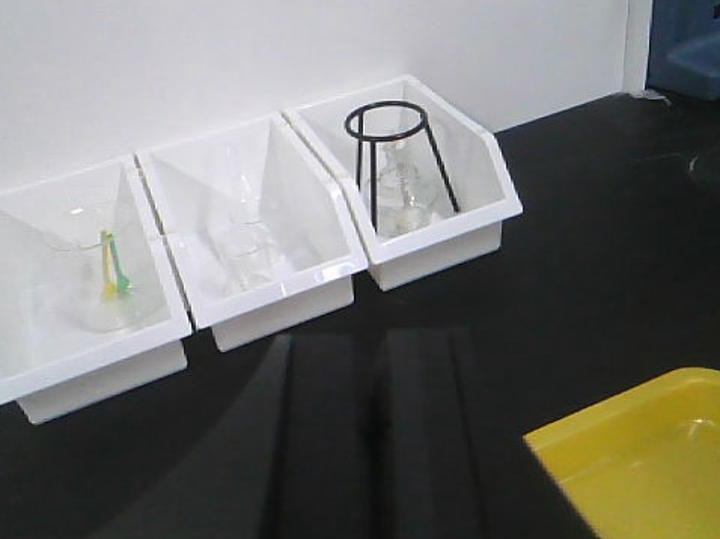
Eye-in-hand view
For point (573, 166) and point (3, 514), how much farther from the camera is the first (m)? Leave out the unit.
0.276
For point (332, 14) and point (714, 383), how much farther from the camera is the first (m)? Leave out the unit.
0.225
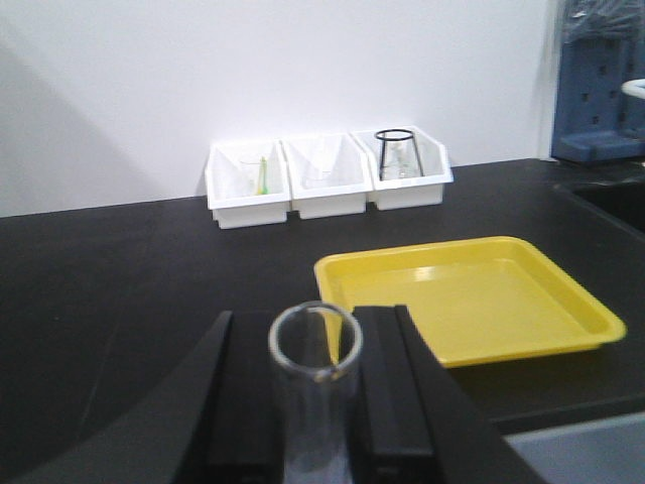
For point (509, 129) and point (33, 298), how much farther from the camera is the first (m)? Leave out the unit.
0.417
